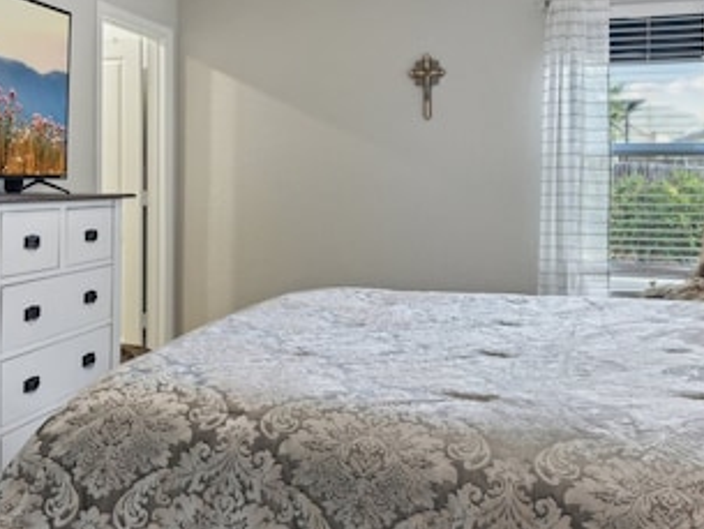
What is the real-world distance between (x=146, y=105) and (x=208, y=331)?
9.69 ft

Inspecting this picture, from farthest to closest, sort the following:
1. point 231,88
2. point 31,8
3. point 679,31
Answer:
1. point 231,88
2. point 679,31
3. point 31,8

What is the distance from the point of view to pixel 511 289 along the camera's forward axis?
13.1ft

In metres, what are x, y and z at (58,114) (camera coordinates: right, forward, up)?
(-1.33, 3.20, 0.69)

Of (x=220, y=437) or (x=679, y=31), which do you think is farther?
(x=679, y=31)

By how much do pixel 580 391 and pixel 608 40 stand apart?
9.34 ft

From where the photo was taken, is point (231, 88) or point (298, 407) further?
point (231, 88)

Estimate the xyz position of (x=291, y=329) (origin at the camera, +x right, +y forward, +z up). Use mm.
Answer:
(-162, 1980, -169)

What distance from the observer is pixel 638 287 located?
12.4 ft

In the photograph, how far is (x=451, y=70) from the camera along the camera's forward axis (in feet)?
12.9

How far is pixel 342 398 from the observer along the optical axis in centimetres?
137

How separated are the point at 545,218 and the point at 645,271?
0.60 meters

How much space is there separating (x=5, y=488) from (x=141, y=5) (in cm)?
335

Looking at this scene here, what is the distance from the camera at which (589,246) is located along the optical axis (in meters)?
3.78

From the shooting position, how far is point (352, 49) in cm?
411

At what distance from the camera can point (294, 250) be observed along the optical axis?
435cm

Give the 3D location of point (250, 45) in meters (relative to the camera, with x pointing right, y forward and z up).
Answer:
(-0.63, 4.29, 1.38)

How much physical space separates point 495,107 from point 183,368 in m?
2.84

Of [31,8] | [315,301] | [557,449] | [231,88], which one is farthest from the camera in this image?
[231,88]

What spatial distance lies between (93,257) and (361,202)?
5.44ft

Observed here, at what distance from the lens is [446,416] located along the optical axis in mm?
1294

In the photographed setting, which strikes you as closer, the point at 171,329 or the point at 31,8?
the point at 31,8

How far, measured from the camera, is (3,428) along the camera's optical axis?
2.58m
